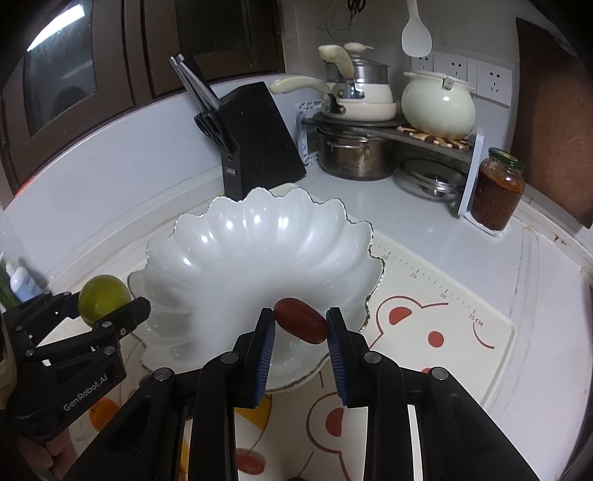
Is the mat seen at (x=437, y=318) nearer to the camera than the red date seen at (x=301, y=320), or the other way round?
the red date
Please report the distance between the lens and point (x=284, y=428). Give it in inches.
6.3 inches.
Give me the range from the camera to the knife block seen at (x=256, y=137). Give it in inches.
Around 14.5 inches.
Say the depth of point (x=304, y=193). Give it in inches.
12.2 inches or so.
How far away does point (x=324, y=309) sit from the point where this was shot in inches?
Somewhere near 9.4 inches.
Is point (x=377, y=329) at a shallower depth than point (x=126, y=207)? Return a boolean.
true
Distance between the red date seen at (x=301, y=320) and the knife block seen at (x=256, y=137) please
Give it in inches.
It comes to 14.2 inches.
